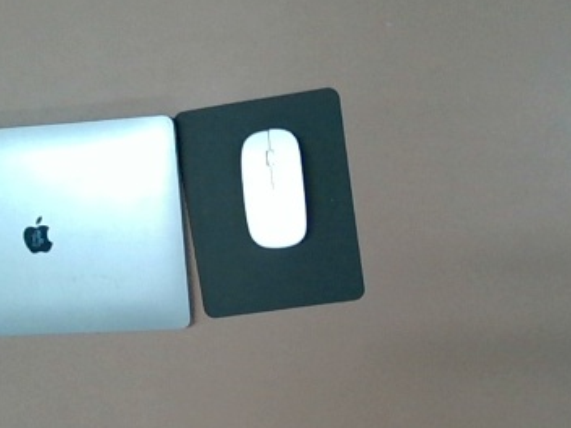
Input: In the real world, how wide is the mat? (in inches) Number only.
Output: 6.5
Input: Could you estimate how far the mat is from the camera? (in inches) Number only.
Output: 24.7
